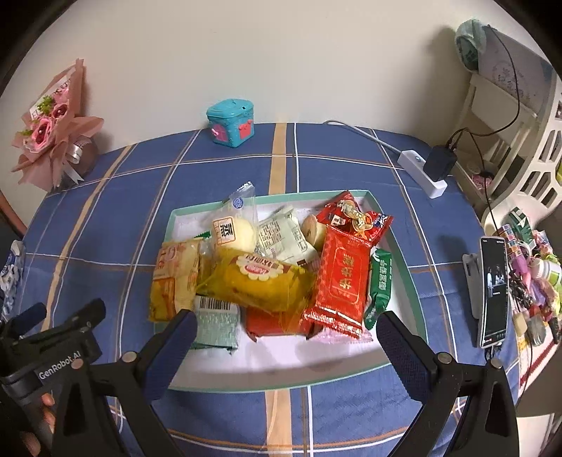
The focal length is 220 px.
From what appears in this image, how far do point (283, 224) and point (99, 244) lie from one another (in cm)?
32.4

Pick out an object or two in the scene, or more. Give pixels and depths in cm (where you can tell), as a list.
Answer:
- orange-yellow packet [174, 278]: 18.2 cm
- stand [472, 287]
- small green packet [381, 285]: 19.7 cm
- red packet [342, 278]: 20.1 cm
- yellow packet [256, 281]: 17.7 cm
- power strip [425, 169]: 33.1 cm

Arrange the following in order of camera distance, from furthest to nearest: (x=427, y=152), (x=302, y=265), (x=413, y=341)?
(x=427, y=152)
(x=302, y=265)
(x=413, y=341)

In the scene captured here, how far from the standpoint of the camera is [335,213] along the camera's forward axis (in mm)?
263

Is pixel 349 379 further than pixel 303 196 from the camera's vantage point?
No

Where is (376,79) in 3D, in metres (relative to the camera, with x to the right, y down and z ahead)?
(0.212, -0.391, 0.357)

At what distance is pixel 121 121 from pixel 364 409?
779mm

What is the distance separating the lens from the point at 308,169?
357 millimetres

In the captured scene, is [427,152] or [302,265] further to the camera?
[427,152]

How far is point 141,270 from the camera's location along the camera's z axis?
0.835 ft

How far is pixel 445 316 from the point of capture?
221 mm

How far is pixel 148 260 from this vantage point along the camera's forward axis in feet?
0.865

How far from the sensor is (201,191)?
0.330m

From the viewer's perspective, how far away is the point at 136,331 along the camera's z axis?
209mm

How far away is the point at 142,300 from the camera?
0.231 meters

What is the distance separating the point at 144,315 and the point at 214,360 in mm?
109

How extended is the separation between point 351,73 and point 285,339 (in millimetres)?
530

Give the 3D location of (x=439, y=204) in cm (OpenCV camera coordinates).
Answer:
(29.7, -8.4, 33.2)
